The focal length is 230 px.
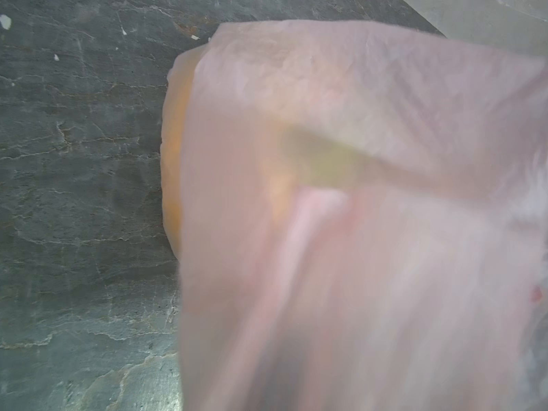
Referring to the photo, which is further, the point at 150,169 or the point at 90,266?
the point at 150,169

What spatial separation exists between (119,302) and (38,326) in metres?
0.042

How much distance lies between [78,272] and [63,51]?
0.153 metres

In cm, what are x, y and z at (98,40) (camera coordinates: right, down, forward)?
(-14.1, -12.4, 18.1)

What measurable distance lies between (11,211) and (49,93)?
0.080m

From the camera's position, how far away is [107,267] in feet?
0.535

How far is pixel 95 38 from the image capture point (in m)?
0.181

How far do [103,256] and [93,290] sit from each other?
0.021 meters

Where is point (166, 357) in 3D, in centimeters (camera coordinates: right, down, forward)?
(-7.7, 10.2, 17.0)

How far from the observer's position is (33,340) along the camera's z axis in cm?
14.3

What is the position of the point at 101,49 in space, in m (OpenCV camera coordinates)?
(-0.138, -0.117, 0.181)

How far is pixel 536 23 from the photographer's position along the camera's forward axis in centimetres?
44.6

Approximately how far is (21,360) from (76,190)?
98 mm

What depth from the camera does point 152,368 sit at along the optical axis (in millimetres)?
166

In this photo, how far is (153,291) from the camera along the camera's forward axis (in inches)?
6.80

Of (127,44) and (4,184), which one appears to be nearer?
(4,184)

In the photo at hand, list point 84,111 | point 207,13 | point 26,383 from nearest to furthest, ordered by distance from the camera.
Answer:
point 26,383 < point 84,111 < point 207,13

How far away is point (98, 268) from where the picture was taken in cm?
16.1

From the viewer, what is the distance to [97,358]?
0.154 m

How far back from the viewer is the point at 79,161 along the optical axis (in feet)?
0.541

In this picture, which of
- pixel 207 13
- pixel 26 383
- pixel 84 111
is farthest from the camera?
pixel 207 13

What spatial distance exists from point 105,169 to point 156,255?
7.0cm

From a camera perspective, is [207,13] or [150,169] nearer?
[150,169]
